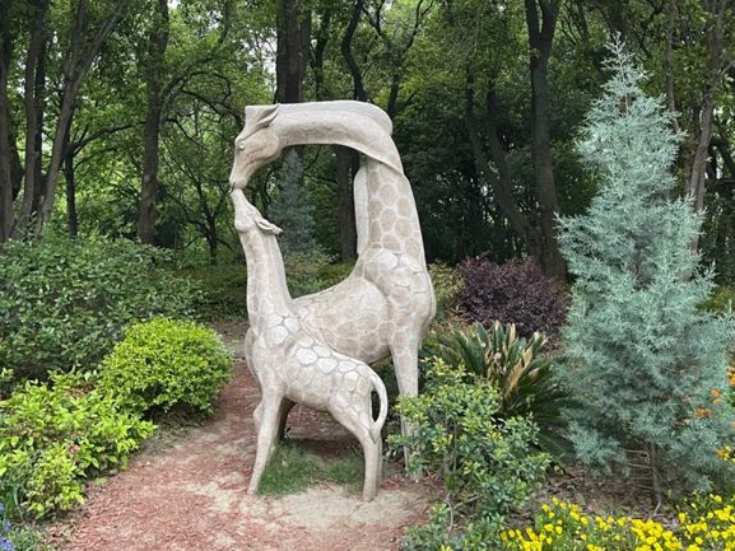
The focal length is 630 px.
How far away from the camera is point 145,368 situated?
5.48 metres

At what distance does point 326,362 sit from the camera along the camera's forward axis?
4.57 m

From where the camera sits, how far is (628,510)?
4.42m

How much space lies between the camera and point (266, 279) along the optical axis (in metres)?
4.78

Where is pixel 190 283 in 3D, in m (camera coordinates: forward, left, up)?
(8.08, 2.28, -0.10)

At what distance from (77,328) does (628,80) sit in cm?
546

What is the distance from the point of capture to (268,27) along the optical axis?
13789 mm

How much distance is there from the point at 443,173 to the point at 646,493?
13.2m

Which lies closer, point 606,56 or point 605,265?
point 605,265

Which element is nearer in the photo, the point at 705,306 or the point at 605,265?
the point at 605,265

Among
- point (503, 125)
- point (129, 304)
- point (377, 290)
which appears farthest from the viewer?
point (503, 125)

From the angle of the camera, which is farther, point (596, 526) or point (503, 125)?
point (503, 125)

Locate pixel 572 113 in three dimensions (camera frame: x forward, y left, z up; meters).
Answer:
(15.85, -5.12, 4.04)

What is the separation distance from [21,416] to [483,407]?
3416 millimetres

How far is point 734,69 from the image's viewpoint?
11.2 meters

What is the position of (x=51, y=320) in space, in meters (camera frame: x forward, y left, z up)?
(6.19, 3.12, -0.44)

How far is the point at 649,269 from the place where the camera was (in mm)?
4366

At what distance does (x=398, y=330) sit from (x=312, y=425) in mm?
1633

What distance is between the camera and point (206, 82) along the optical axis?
17.0 metres

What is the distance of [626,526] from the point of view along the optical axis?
3.94 meters

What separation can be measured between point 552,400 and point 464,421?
1.58 meters

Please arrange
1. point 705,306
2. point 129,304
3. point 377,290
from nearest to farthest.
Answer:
point 377,290 < point 129,304 < point 705,306

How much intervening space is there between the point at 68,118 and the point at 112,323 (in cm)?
502
